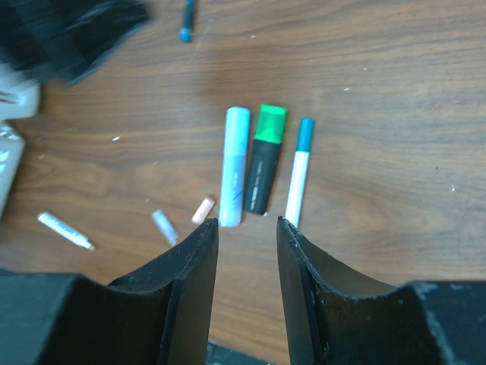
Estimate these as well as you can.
**Suppose the picture is mirrored top-to-bottom. Is the loose pink cap at [203, 209] then to the left or right of the teal cap at [304, 134]?
1: right 2: left**
2

**If you cut out the loose pink cap at [203, 209] and the thin white pen at [295, 191] and pasted them in a row keeping their left-to-right order, which would be leftmost, the loose pink cap at [203, 209] or the thin white pen at [295, 191]?
1: the thin white pen 2: the loose pink cap**
2

**If the green cap at [269, 123] and the grey cap at [164, 225] traded places in a tray, with the grey cap at [164, 225] moving to where the green cap at [269, 123] is, which way in the image would the grey cap at [164, 225] move, left or right?
1: left 2: right**
2

**If a tape measure were stretched from the thin white pen at [295, 191] to the grey cap at [164, 225], which way would it unroll in the image, right or left?
1: right 2: left**
2

